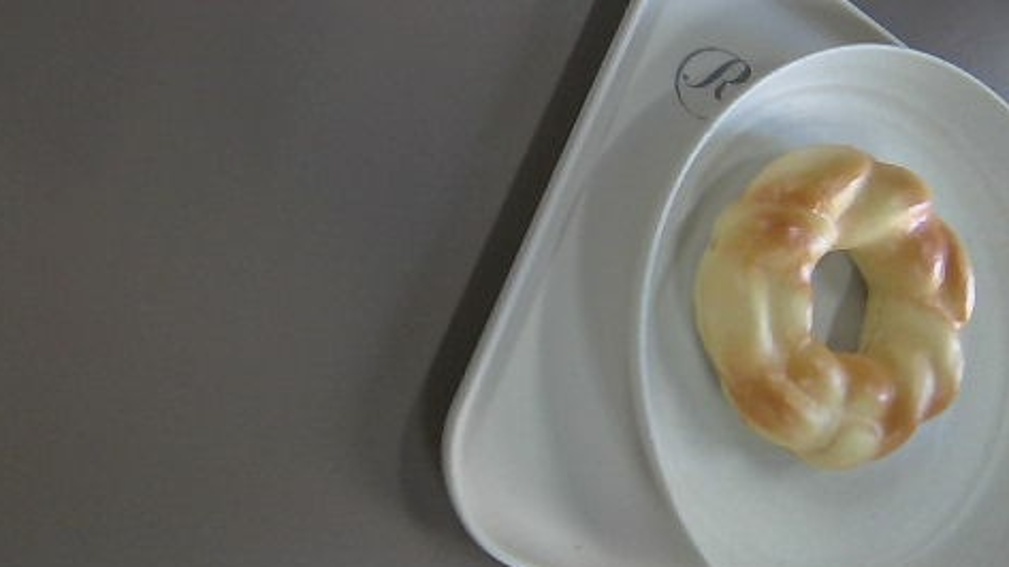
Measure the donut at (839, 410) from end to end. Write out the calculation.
True size ≈ 9.8 cm
Endpoints: (757, 175), (912, 433)
Apparent size = √((912 − 757)² + (433 − 175)²) = 301 px
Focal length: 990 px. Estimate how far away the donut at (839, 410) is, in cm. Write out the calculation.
Depth = focal length × true size / apparent size = 990 × 9.8 / 301 = 32.2 cm
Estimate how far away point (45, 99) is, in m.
0.238
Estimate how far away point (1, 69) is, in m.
0.234
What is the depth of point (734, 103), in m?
0.309
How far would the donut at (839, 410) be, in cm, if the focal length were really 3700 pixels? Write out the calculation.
Depth = focal length × true size / apparent size = 3700 × 9.8 / 301 = 120.5 cm
